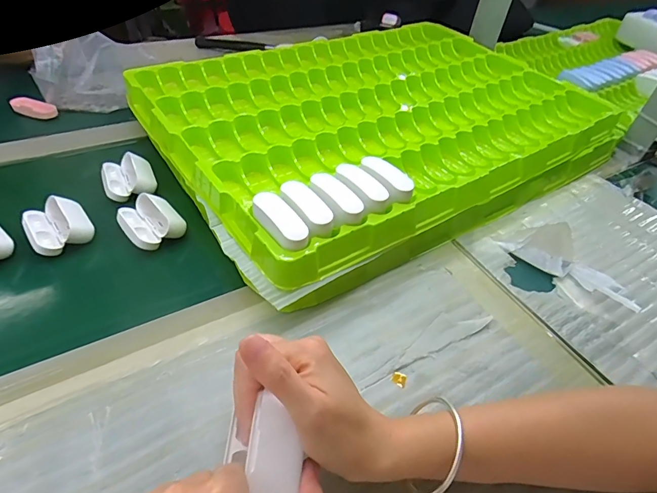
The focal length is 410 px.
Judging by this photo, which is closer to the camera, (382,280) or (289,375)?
(289,375)

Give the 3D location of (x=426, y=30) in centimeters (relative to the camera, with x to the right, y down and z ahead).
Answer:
(18.7, -40.9, 77.1)

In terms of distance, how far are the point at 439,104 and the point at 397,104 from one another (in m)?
0.058

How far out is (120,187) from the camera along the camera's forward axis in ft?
1.532

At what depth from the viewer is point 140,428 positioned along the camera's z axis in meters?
0.284

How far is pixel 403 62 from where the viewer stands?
0.680 m

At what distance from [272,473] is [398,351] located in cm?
16.3

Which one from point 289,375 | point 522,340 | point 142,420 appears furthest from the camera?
point 522,340

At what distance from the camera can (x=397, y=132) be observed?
523 mm

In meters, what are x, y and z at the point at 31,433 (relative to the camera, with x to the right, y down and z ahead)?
(-0.201, 0.126, 0.275)

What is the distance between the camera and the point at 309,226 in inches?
13.26

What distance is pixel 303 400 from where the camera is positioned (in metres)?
0.209

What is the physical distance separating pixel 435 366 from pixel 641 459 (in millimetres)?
140

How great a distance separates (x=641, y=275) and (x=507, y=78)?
1.196ft

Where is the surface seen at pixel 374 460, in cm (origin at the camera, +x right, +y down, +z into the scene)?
(2.5, 11.7, 22.3)

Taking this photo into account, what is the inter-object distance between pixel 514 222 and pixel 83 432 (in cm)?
46.8

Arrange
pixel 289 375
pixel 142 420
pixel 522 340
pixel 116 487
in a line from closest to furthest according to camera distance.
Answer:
pixel 289 375
pixel 116 487
pixel 142 420
pixel 522 340

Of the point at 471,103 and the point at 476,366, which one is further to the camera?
the point at 471,103

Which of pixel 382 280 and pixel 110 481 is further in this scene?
pixel 382 280

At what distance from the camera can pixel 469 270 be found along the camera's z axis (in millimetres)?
420

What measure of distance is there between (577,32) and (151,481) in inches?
49.64

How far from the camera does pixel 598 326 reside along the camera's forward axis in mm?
378

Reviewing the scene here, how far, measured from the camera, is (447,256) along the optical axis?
42.9cm
